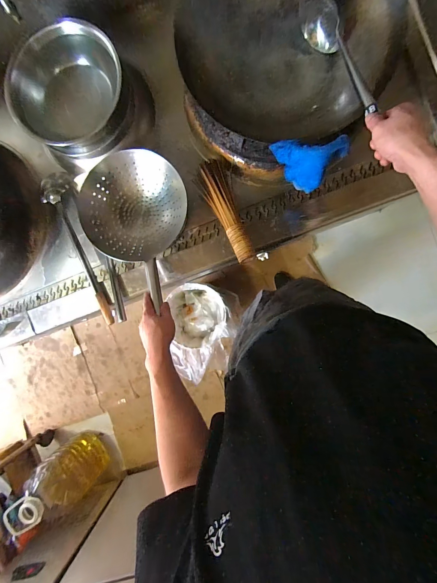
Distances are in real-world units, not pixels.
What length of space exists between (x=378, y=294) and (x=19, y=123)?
1.640 metres

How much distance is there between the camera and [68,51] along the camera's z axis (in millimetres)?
687

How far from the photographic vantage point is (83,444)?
64.00 inches

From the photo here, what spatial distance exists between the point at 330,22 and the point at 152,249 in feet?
2.239

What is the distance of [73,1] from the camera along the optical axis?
0.682 metres

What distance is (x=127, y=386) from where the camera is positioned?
1.757 meters

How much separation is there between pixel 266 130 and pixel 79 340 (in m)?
1.636

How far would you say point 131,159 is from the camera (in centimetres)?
76.4

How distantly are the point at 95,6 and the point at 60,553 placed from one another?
77.37 inches

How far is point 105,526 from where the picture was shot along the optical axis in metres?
1.198

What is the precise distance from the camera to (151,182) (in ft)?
2.621

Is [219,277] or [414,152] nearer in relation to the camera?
[414,152]

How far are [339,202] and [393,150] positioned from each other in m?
0.460

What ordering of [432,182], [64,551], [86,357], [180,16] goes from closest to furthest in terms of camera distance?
1. [432,182]
2. [180,16]
3. [64,551]
4. [86,357]

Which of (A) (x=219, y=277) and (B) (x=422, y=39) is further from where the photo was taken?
(A) (x=219, y=277)

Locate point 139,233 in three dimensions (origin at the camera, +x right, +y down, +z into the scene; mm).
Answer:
(-244, -178, 849)

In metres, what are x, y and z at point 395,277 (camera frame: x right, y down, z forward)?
(0.934, -0.076, 1.463)

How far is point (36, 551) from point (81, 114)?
168.5cm

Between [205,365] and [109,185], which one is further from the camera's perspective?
[205,365]

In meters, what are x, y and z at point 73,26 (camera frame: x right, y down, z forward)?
(-0.331, -0.606, 0.634)

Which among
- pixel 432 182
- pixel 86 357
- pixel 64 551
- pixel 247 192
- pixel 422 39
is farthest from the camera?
pixel 86 357

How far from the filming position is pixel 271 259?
1.541m

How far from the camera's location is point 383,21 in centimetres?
58.7
